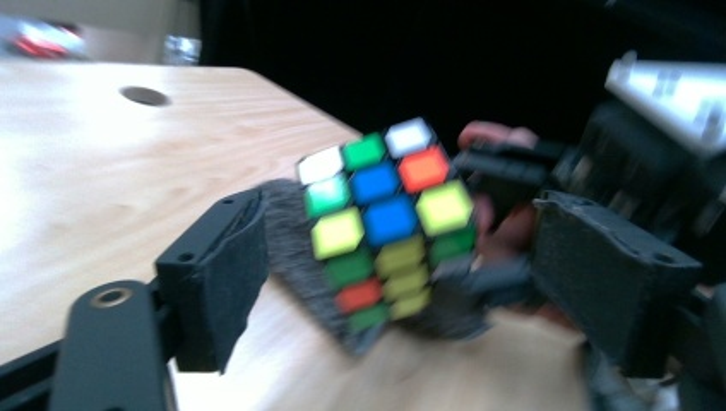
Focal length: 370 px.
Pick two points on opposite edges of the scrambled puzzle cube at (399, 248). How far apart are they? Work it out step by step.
Real size ≈ 7.5 cm
Edges: (360, 139), (421, 308)
Size in the image = √((421 - 360)² + (308 - 139)²) = 180 px
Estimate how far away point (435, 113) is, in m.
1.237
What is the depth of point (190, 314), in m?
0.070
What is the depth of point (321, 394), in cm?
20.5
